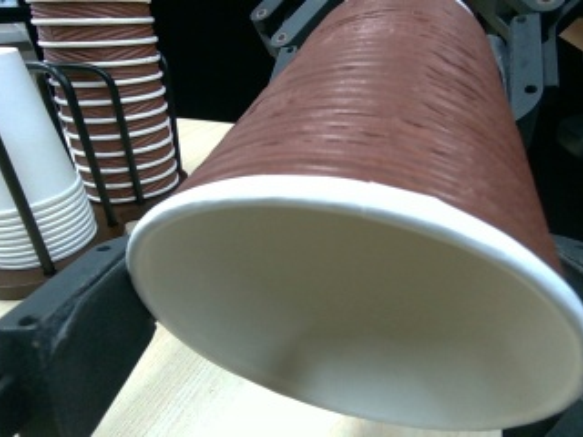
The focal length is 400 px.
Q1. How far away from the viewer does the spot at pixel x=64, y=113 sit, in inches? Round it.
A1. 12 in.

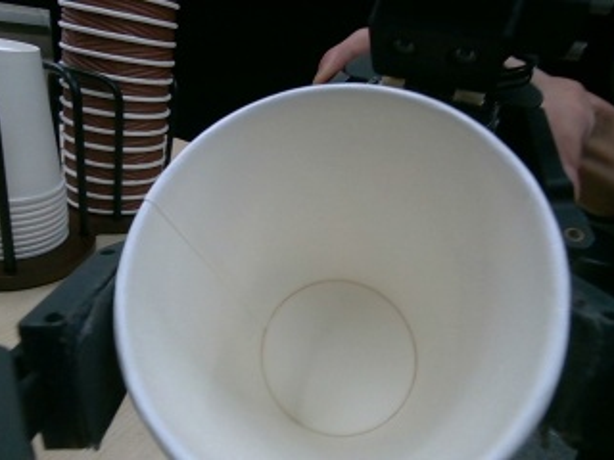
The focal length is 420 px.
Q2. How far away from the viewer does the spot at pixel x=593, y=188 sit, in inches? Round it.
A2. 11 in.

